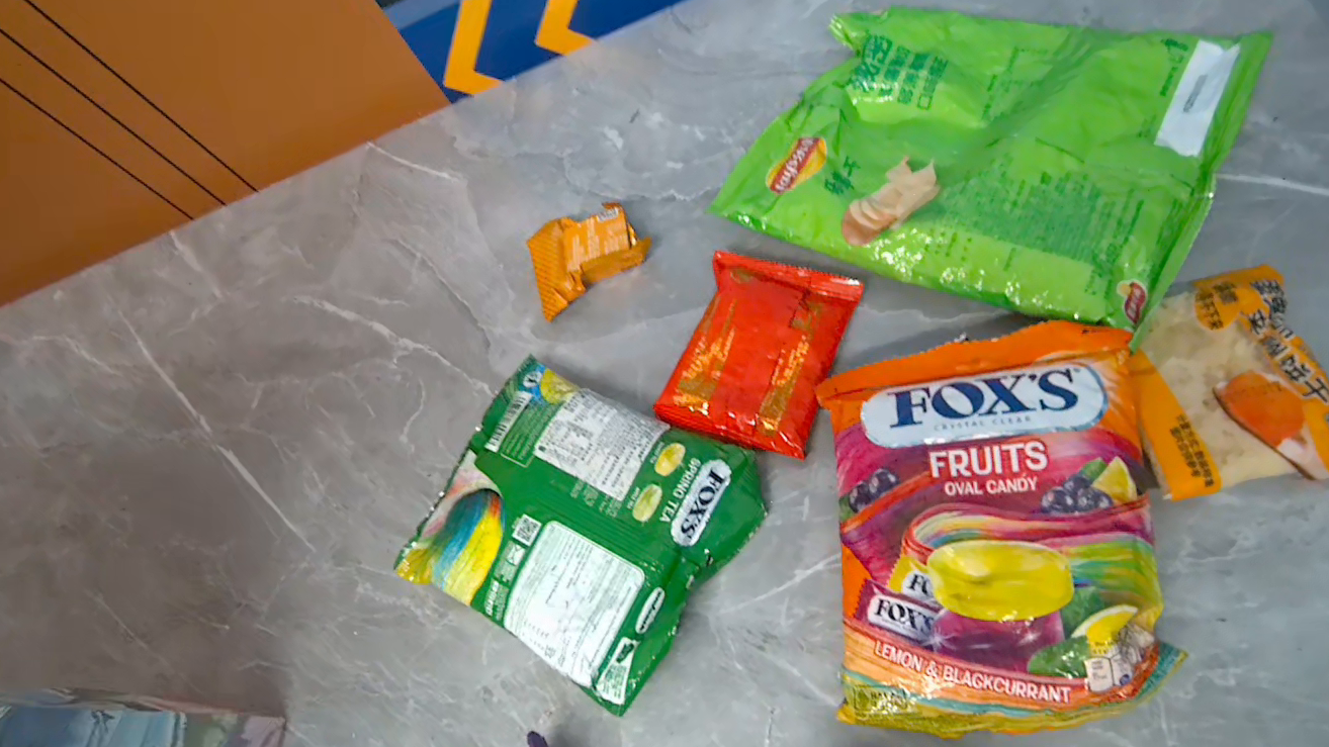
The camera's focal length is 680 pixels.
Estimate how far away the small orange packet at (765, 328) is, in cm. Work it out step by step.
Real size ≈ 10.1 cm
Opposite edges: (726, 440), (788, 266)
Size in the image = √((788 - 726)² + (440 - 266)²) = 185 px
Depth = focal length · real size / size in the image = 680 · 10.1 / 185 = 37.1 cm
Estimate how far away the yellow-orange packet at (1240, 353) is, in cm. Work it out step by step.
Real size ≈ 8.9 cm
Opposite edges: (1223, 275), (1268, 476)
Size in the image = √((1268 - 1223)² + (476 - 275)²) = 206 px
Depth = focal length · real size / size in the image = 680 · 8.9 / 206 = 29.4 cm
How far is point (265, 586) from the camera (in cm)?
42.5
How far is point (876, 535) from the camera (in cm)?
28.9
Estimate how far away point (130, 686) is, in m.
0.430
